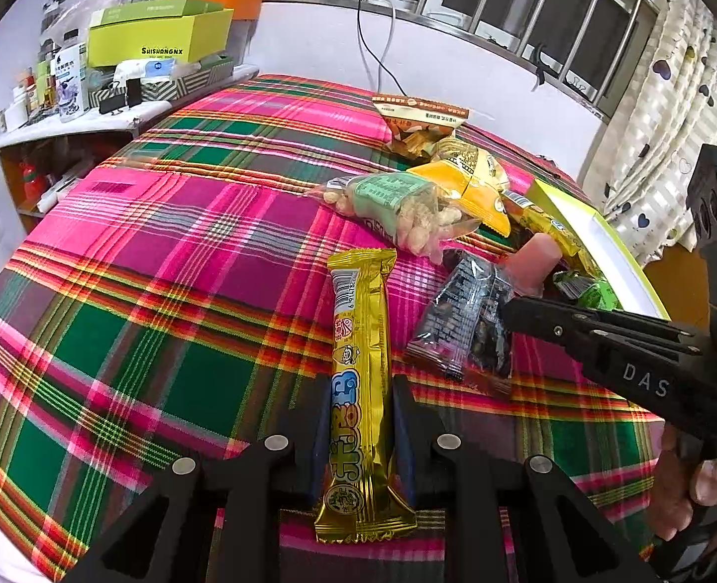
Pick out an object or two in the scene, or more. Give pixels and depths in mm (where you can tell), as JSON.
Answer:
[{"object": "long gold snack bar", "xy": [360, 365], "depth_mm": 111}, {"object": "lime box", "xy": [160, 37]}]

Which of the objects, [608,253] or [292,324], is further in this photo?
[608,253]

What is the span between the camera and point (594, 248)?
32.5cm

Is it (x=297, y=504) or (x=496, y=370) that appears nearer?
(x=297, y=504)

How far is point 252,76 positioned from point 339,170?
25.23 inches

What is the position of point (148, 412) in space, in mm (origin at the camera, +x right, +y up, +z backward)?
(-92, -51, -102)

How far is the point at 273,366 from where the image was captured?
134mm

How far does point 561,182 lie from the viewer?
51.5 centimetres

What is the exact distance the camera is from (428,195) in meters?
0.183

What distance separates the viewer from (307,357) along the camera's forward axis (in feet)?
0.462

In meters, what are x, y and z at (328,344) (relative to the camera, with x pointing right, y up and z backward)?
(-0.015, -0.026, -0.148)

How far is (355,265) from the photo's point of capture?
0.149 m

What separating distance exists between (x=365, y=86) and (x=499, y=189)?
627 mm

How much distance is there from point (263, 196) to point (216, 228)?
4.7 cm

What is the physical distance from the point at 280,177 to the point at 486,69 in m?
0.720

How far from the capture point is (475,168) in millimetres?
228

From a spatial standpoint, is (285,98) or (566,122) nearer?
(285,98)

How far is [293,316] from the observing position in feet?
0.504
